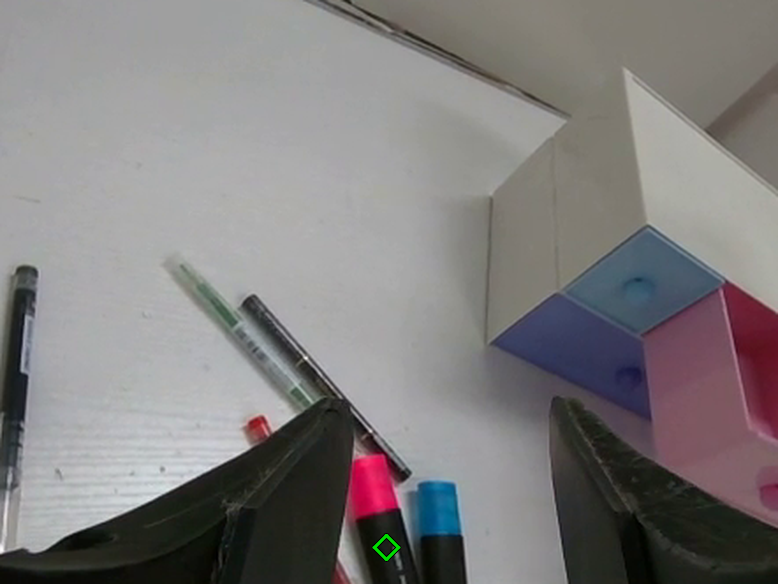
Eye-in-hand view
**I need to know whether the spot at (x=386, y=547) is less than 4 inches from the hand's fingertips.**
no

